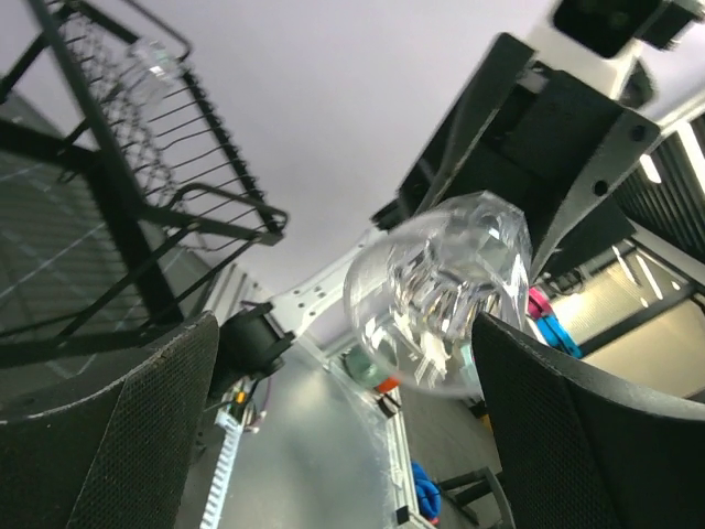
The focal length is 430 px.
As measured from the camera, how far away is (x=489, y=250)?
143mm

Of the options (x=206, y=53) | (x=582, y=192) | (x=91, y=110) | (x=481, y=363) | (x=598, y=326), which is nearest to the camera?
(x=481, y=363)

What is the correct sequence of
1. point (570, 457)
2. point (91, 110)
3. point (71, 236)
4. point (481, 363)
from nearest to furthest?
point (570, 457) < point (481, 363) < point (91, 110) < point (71, 236)

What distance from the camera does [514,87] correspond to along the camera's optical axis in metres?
0.239

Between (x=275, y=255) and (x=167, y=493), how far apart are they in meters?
0.759

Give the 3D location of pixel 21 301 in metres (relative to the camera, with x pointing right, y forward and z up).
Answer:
(-0.350, 0.451, -0.036)

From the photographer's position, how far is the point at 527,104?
9.38 inches

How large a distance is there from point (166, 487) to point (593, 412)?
0.095 meters

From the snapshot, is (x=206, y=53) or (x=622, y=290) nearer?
(x=206, y=53)

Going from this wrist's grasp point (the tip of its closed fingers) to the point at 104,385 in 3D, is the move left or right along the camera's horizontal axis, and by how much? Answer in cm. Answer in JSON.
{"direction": "left", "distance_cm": 4.5}

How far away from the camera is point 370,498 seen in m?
0.763

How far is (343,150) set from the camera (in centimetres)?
75.8

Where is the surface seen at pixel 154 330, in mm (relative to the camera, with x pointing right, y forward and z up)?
(-231, 500, -73)

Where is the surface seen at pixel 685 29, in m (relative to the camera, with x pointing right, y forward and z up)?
(0.167, 0.216, 0.119)

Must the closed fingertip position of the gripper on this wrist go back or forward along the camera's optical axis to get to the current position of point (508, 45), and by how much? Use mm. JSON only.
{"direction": "forward", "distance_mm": 67}

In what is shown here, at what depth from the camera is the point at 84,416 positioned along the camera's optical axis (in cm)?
7.1

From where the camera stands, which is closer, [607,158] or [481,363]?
[481,363]

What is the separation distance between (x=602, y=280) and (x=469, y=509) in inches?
139.31

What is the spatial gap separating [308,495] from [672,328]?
474.7 centimetres

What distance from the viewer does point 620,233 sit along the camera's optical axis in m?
0.922

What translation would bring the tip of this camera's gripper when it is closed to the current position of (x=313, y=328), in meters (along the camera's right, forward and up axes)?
(-0.084, 0.793, -0.117)

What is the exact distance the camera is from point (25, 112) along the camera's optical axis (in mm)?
630

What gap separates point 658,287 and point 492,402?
18.160 ft

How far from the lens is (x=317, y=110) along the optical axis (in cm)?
72.4

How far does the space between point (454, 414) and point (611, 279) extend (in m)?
2.910

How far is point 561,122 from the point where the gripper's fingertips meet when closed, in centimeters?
16.9

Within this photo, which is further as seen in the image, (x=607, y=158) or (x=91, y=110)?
(x=91, y=110)
